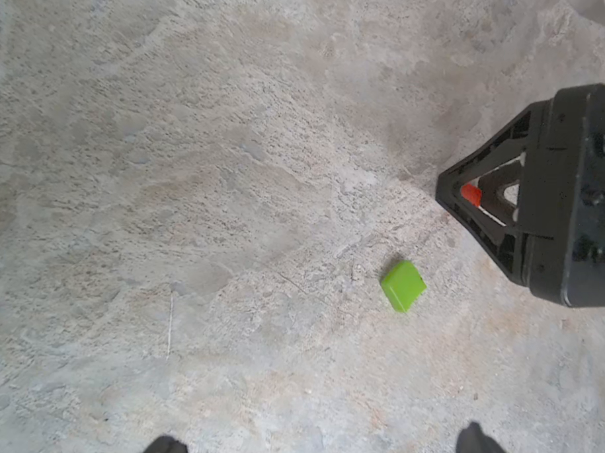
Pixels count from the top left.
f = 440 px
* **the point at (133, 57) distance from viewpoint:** 0.163 metres.
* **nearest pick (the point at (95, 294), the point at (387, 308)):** The point at (95, 294).
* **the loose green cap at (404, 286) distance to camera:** 0.207 metres.
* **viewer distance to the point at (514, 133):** 0.191 metres.
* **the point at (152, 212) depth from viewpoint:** 0.166 metres.
